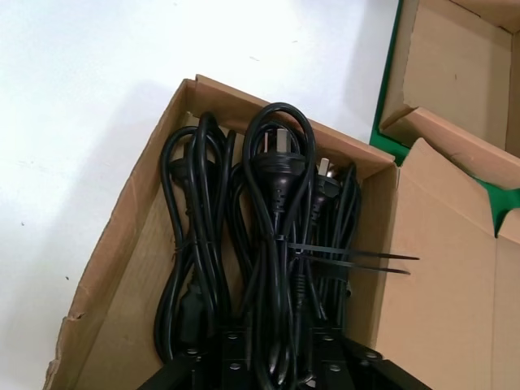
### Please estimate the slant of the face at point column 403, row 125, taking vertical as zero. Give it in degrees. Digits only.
2

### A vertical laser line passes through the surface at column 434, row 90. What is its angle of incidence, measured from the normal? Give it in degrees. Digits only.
1

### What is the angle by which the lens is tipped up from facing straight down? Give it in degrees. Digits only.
20

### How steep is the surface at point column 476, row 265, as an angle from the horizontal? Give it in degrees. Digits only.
17

